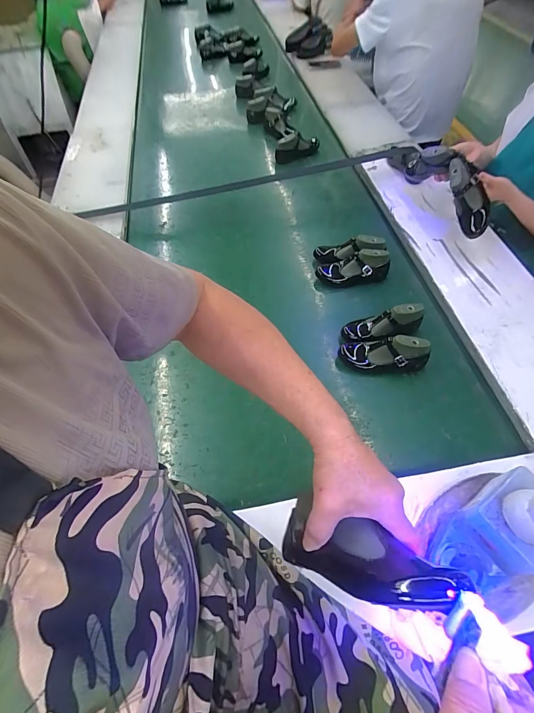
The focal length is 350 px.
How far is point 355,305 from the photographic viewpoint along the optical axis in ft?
3.170

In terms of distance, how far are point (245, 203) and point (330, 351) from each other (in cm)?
66.1

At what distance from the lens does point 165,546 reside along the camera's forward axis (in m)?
0.291

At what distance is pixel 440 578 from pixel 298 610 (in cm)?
24.9

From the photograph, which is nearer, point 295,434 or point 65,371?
point 65,371

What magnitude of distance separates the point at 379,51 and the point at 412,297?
4.064ft

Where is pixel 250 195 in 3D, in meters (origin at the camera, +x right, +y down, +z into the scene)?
(-0.057, -0.554, 1.225)

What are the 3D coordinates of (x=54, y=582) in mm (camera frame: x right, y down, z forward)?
(-112, 118, 186)

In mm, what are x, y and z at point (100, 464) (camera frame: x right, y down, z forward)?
(-107, 69, 228)

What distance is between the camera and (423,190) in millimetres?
1217

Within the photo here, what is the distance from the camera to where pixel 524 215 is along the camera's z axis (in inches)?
37.90

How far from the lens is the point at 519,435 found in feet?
2.303

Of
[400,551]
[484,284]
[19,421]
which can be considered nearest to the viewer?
[19,421]

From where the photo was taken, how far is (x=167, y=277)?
0.339m

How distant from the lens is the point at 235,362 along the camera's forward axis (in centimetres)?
38.8

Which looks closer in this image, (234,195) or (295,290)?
(295,290)

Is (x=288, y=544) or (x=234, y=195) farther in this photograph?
(x=234, y=195)

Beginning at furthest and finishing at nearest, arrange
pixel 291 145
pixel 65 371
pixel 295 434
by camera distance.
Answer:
pixel 291 145 → pixel 295 434 → pixel 65 371

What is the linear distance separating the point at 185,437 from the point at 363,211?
3.026 ft

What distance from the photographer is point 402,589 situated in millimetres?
280

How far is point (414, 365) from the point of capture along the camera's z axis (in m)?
0.816

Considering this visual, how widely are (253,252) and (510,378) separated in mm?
825

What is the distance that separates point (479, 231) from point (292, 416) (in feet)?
2.681
